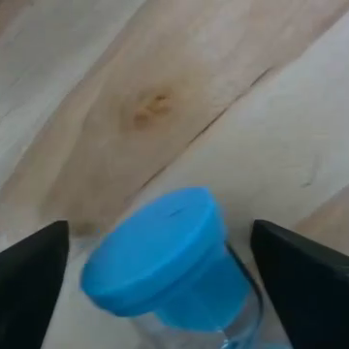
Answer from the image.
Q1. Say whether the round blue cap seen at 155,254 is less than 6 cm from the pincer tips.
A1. Yep.

